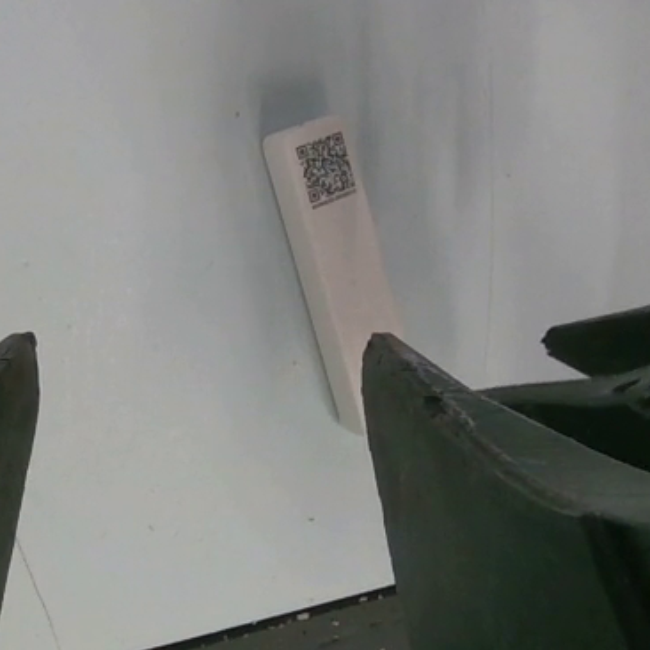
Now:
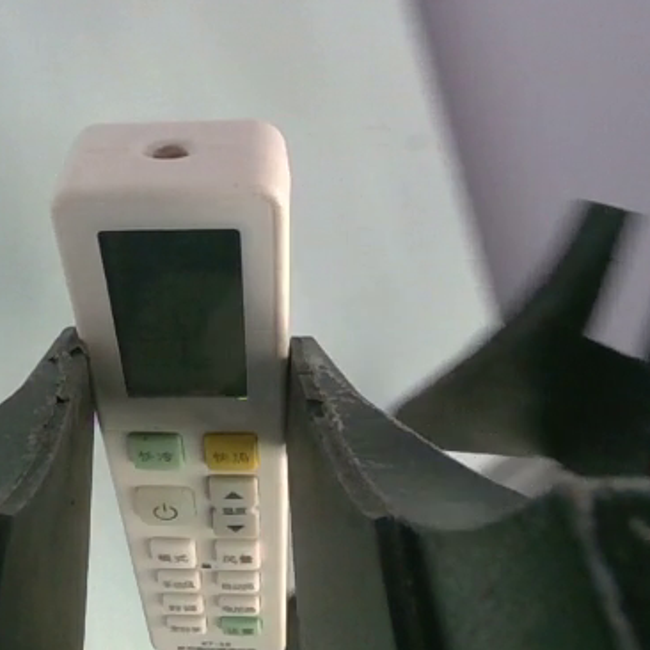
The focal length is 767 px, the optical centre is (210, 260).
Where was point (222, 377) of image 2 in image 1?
moved
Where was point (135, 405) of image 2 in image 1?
moved
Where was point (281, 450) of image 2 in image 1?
moved
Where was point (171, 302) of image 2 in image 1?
moved
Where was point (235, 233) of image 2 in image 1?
moved
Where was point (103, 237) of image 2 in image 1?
moved
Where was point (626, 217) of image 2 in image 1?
moved
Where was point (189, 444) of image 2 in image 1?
moved
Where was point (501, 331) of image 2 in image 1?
moved
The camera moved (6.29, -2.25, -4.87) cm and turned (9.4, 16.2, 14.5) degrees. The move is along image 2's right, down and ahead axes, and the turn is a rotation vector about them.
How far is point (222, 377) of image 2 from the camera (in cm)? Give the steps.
Same point in image 1: it moved, so can't triangulate
Depth ≈ 13.3 cm
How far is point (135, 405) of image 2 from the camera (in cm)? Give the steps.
Same point in image 1: it moved, so can't triangulate
Depth ≈ 13.9 cm
